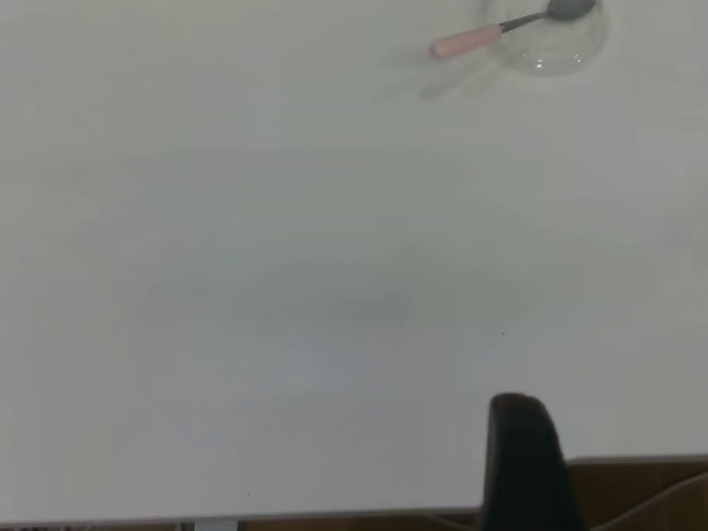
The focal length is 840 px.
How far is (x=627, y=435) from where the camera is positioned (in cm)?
46.3

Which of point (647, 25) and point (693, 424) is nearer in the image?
point (693, 424)

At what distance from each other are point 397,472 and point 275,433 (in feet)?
0.231

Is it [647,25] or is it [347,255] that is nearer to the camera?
[347,255]

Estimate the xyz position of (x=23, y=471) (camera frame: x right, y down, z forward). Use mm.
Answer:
(-177, 111, 460)

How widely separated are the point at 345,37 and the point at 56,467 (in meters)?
0.330

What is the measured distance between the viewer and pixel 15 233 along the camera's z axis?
20.41 inches

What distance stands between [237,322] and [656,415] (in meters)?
0.244

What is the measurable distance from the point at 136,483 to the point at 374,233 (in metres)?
0.197

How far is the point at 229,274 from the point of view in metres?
0.505

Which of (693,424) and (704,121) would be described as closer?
(693,424)

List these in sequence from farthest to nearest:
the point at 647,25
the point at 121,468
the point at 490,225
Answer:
the point at 647,25 → the point at 490,225 → the point at 121,468

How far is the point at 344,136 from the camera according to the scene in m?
0.546

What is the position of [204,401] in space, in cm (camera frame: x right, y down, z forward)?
(-8.3, 7.6, 47.4)

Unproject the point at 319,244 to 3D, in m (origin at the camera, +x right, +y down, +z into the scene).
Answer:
(-0.021, -0.013, 0.513)

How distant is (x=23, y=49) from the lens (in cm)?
57.6

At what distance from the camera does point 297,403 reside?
472 millimetres

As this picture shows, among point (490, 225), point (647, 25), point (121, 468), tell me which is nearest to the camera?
point (121, 468)

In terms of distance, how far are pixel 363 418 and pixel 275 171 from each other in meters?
0.169

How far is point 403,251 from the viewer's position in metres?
0.510

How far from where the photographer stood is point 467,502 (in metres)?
0.450

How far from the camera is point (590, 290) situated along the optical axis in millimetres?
498

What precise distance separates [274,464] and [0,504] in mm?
144
